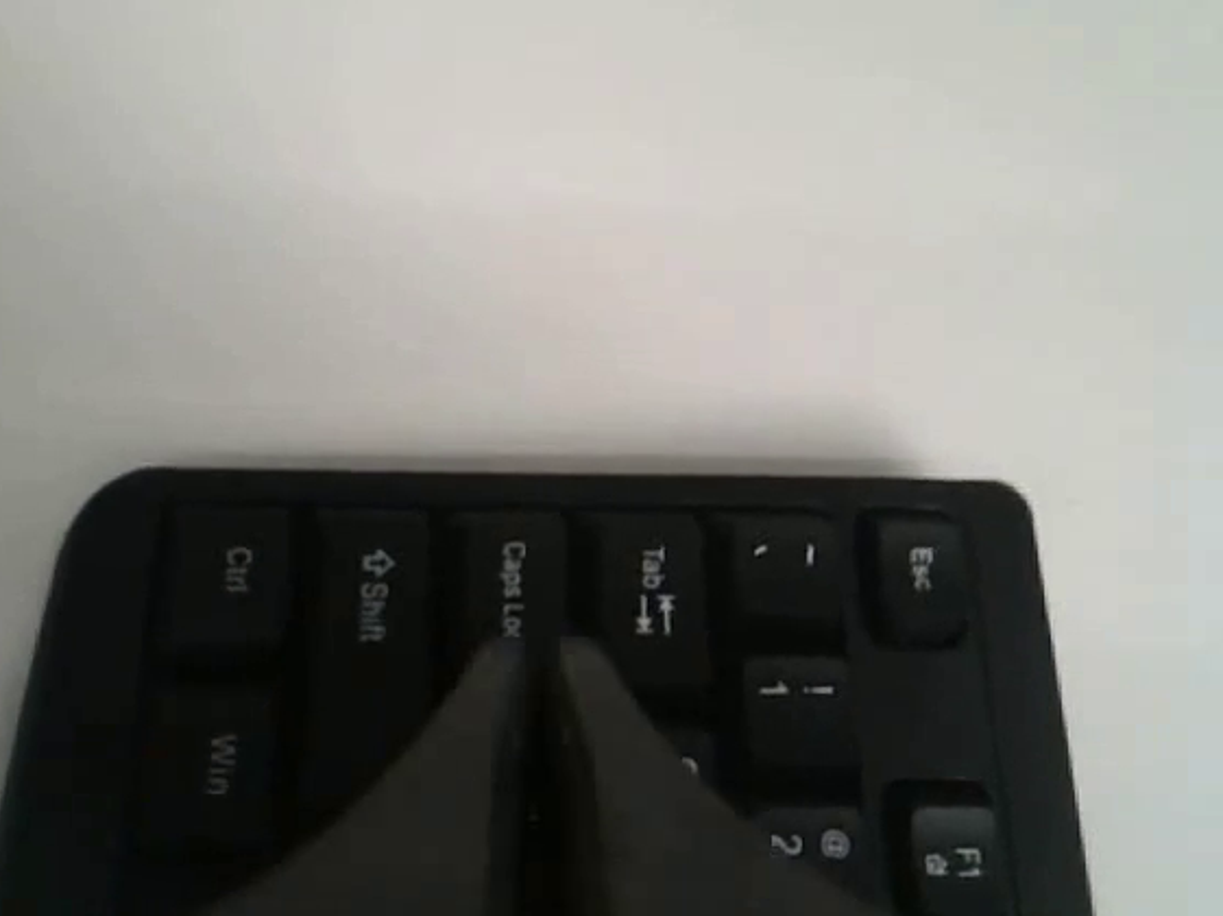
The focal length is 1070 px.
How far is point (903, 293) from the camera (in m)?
0.188
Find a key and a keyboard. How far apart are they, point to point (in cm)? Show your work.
Key: pixel (373, 679), depth ~ 14.1 cm
Keyboard: pixel (833, 640), depth ~ 14.8 cm
Gap across the image ~ 6.2 cm
Depth gap = 14.8 - 14.1 = 0.7 cm
Straight-line distance = sqrt(gap across the image**2 + depth gap**2) = sqrt(6.2**2 + 0.7**2) = 6.2 cm
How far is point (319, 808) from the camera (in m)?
0.135
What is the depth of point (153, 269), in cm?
17.8
